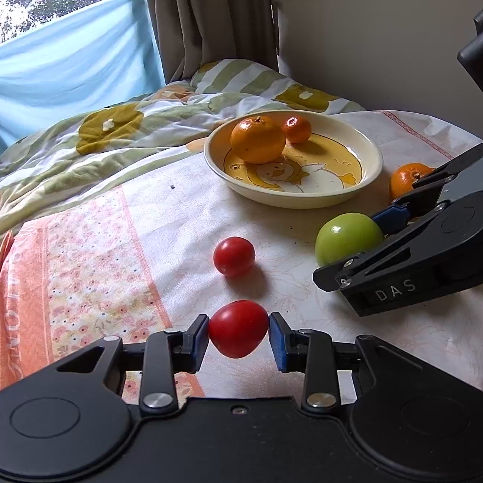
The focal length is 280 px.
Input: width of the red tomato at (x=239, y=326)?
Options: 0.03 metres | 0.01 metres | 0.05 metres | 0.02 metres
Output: 0.03 metres
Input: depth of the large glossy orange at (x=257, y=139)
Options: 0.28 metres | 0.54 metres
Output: 0.28 metres
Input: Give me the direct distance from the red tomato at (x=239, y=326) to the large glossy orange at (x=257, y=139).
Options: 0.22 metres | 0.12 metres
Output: 0.22 metres
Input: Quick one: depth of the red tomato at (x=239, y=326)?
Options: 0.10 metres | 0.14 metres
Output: 0.14 metres
